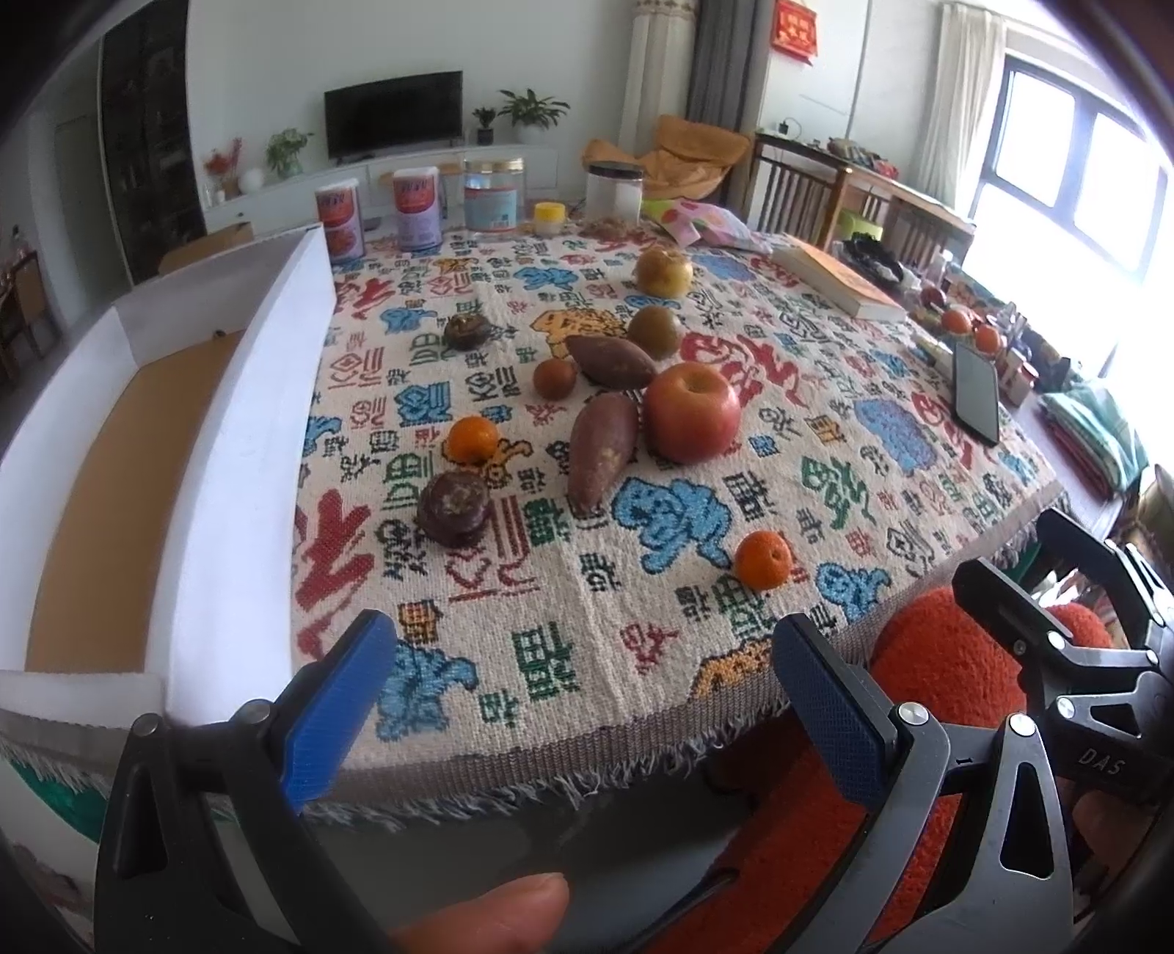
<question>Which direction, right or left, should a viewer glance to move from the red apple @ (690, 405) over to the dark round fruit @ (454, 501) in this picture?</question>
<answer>left</answer>
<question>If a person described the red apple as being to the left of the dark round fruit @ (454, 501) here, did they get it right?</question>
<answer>no</answer>
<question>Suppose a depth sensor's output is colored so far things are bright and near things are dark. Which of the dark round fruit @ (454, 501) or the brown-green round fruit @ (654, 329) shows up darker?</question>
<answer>the dark round fruit</answer>
